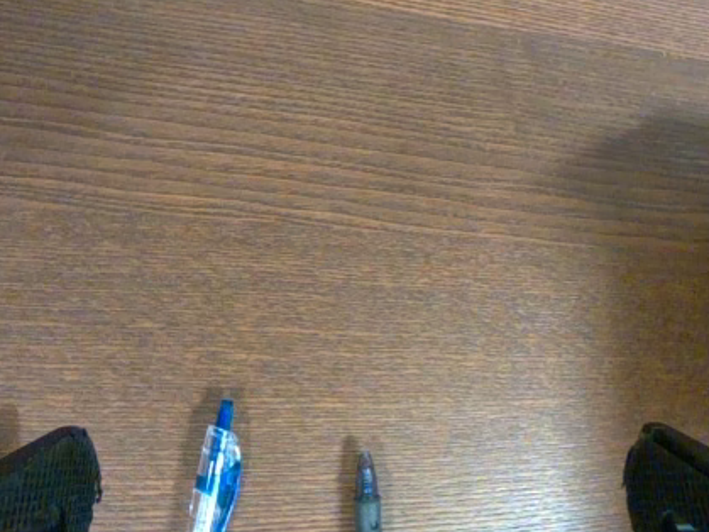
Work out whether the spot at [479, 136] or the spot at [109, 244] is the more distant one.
the spot at [479, 136]

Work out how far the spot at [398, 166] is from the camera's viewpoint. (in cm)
24.3 cm

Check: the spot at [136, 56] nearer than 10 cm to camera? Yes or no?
no

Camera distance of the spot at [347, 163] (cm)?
23.9 cm

